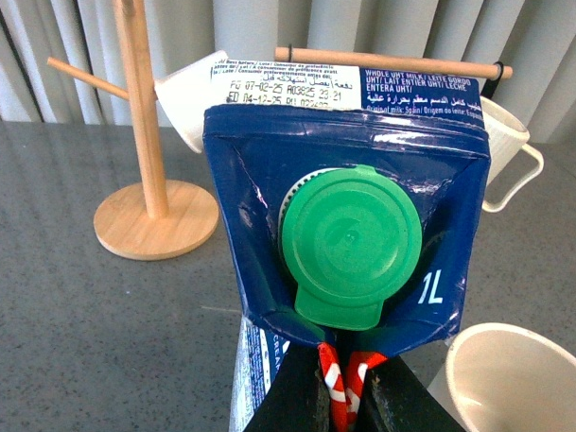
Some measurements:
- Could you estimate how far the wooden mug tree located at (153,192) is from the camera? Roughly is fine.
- Estimated at 38cm.
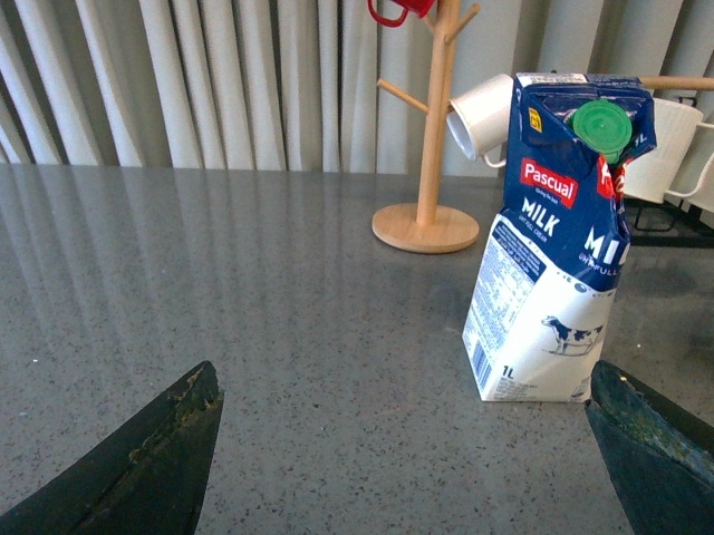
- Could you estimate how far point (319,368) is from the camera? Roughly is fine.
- Estimated at 32cm.
